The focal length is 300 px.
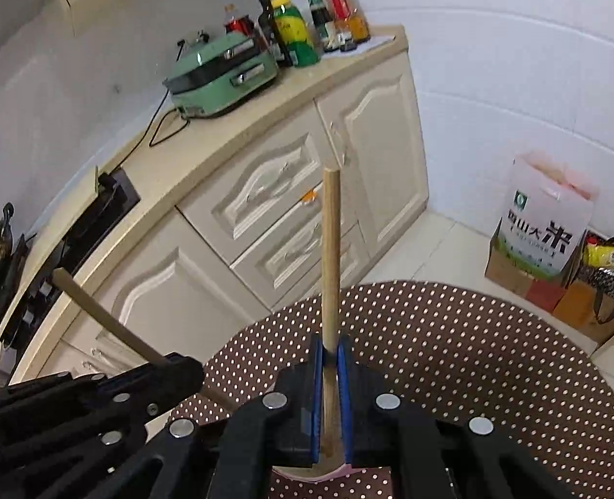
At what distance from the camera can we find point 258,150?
618 millimetres

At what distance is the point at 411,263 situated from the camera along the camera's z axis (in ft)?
3.694

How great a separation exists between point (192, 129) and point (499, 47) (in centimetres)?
83.2

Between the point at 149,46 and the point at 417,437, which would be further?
the point at 149,46

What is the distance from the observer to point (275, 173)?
0.673m

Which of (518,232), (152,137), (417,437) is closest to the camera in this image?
(417,437)

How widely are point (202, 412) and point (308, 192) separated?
0.583 m

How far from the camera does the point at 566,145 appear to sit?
535 millimetres

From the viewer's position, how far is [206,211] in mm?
601

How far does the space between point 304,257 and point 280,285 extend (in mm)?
106

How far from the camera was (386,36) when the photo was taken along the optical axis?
28.77 inches

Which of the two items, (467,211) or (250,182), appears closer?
(250,182)

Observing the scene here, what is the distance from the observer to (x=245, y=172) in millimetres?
622

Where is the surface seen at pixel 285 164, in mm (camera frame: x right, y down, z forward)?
(-51, -197, 680)

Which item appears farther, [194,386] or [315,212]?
[315,212]

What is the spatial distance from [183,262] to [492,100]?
903 mm

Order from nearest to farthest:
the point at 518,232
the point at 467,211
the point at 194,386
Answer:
the point at 194,386
the point at 518,232
the point at 467,211

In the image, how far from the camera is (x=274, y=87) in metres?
0.694

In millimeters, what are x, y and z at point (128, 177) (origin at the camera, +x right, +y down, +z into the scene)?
(-491, -205, 701)

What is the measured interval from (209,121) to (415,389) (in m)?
0.736

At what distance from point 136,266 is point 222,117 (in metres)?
0.407

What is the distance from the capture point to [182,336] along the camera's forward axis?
2.252 ft

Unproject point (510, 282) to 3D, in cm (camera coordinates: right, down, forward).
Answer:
(69.6, 10.2, 85.0)
